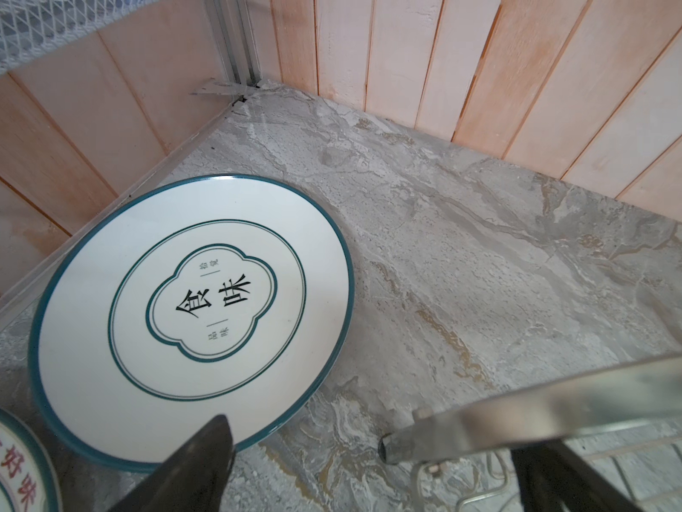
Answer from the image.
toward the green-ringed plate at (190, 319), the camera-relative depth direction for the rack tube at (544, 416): farther
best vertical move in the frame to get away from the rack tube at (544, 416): down
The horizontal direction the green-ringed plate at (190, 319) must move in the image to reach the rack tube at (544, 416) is right.
